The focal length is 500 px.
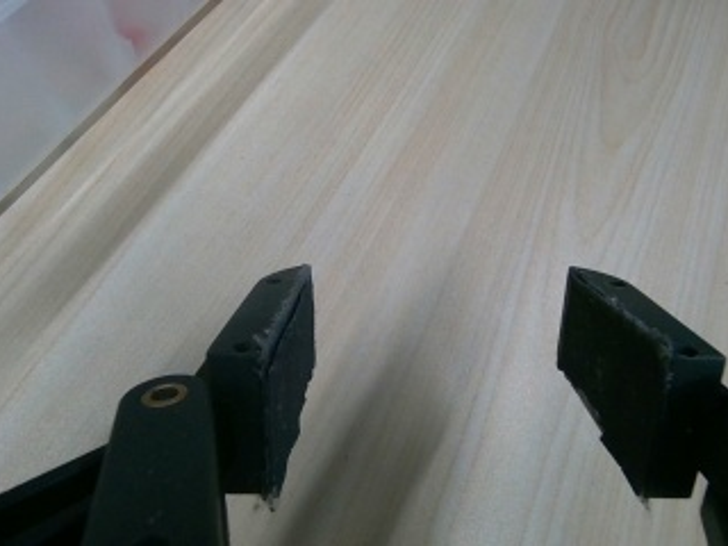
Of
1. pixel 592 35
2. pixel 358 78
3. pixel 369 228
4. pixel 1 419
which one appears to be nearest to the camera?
pixel 1 419

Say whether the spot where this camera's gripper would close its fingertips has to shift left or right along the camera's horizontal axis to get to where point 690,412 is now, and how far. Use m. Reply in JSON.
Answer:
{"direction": "right", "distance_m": 0.029}

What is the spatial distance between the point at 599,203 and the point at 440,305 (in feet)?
0.24

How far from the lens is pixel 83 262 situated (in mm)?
136

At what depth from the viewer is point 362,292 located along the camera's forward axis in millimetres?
144

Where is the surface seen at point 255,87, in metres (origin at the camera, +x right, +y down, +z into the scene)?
(-0.035, -0.061, 0.164)

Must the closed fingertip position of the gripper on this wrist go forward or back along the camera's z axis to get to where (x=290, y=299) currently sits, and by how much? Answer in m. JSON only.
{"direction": "back", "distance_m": 0.029}

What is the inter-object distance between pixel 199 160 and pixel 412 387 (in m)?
0.09

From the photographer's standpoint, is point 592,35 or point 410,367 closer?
point 410,367

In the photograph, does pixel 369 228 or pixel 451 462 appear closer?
pixel 451 462

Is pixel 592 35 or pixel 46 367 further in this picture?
pixel 592 35

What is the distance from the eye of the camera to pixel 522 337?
145mm

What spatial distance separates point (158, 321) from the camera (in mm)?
133

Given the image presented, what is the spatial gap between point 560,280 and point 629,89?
94mm

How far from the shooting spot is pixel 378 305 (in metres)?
0.14

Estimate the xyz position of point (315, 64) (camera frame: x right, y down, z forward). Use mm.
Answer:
(-17, -72, 171)

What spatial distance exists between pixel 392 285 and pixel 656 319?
8.1 centimetres

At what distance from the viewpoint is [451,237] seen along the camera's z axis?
6.08 inches

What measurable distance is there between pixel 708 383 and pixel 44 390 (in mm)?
138

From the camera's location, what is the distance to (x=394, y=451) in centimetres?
12.9

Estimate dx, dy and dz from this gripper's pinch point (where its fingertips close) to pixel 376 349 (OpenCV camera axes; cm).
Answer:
(-1.3, 1.4, 2.6)

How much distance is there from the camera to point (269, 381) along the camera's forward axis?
2.68 inches

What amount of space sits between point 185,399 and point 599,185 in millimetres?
158

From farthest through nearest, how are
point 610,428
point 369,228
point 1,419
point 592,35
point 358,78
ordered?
point 592,35 > point 358,78 > point 369,228 > point 1,419 > point 610,428

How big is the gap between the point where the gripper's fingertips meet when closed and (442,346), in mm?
32

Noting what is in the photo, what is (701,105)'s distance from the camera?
0.19m

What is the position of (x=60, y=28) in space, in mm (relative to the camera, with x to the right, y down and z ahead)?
(-69, -56, 117)
